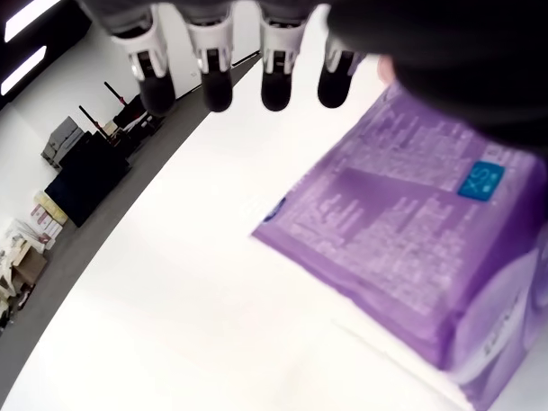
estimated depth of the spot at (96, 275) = 45 cm
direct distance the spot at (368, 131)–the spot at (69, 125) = 464 cm
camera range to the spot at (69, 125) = 392 cm
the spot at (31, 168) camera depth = 405 cm
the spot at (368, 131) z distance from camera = 13 cm
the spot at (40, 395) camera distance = 31 cm
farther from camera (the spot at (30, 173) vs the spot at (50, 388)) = the spot at (30, 173)
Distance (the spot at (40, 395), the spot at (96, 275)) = 19 cm
